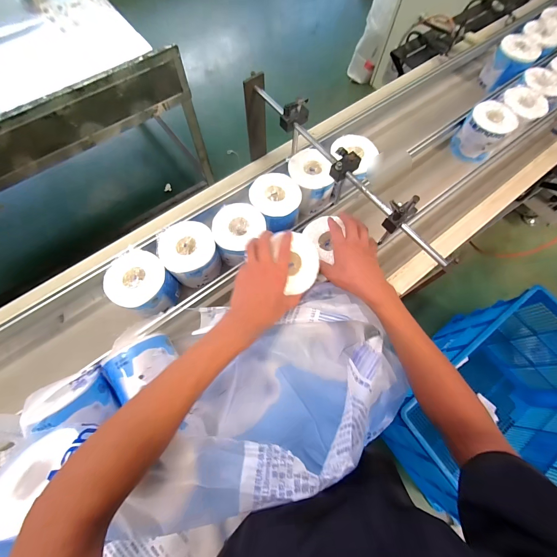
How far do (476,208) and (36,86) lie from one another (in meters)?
1.841

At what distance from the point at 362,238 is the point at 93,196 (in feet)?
6.936

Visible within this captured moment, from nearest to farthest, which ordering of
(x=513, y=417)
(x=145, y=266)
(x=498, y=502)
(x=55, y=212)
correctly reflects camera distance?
(x=498, y=502)
(x=145, y=266)
(x=513, y=417)
(x=55, y=212)

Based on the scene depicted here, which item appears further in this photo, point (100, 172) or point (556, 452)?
point (100, 172)

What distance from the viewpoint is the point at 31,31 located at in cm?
131.1

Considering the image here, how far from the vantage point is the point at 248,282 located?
431mm

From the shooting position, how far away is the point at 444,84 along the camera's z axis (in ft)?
2.981

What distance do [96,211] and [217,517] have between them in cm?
225.6

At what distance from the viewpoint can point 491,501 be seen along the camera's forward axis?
26.0cm

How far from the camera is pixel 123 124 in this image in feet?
3.539

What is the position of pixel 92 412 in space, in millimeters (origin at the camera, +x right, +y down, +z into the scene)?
(-290, 209, 433)

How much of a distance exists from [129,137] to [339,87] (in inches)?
66.98

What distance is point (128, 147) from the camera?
2.033 metres

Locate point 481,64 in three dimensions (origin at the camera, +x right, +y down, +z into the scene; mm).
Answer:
(675, -712, 925)

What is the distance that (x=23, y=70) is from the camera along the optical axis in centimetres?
125.8

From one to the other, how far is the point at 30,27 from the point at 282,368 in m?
1.977

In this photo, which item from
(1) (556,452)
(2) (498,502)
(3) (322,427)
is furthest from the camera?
(1) (556,452)

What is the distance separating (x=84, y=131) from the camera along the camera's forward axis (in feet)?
3.287

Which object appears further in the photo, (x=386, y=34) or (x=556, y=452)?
(x=386, y=34)

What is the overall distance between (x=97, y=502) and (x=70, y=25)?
6.172 feet

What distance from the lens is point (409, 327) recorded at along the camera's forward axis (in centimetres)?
42.4

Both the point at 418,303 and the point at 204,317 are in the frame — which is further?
the point at 418,303

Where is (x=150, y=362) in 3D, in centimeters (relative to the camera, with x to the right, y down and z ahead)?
(-21.4, 14.0, 46.4)
